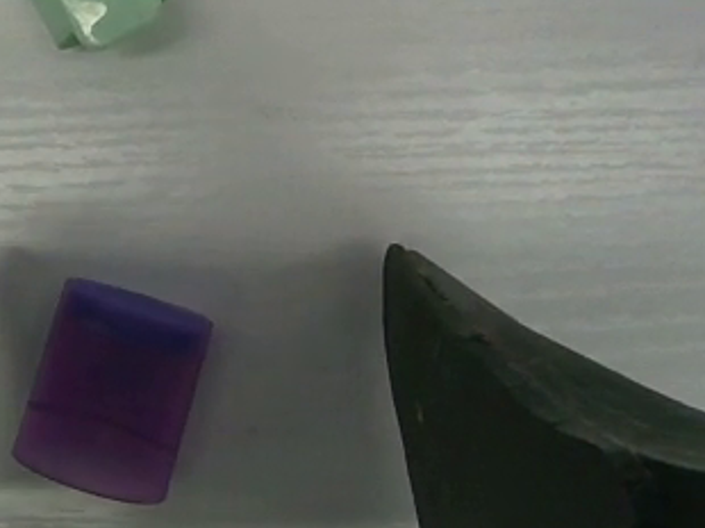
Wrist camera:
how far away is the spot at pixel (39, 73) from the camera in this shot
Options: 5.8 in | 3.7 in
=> 5.8 in
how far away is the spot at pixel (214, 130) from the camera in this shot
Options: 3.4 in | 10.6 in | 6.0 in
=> 6.0 in
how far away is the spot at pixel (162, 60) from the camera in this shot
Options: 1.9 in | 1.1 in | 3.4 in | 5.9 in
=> 5.9 in
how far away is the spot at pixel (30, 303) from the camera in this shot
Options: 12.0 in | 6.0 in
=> 6.0 in
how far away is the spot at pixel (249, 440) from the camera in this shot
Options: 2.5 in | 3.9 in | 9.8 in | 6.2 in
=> 6.2 in
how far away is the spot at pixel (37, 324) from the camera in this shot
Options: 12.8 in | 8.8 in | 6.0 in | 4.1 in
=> 6.0 in
